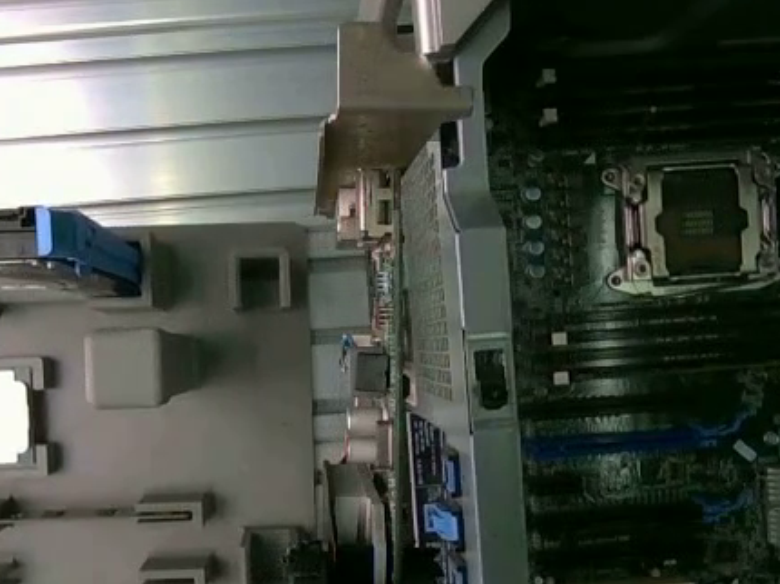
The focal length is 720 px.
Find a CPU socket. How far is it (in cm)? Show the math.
Pixel: (697, 213)
Edge pixels: (621, 227), (775, 219)
Span in pixels = √((775 − 621)² + (227 − 219)²) = 154 px
True span ≈ 8.4 cm
Distance from the camera = focal length × true span / span in pixels = 720 × 8.4 / 154 = 39.3 cm
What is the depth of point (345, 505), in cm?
15.4
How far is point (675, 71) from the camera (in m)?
0.378
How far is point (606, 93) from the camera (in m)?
0.377
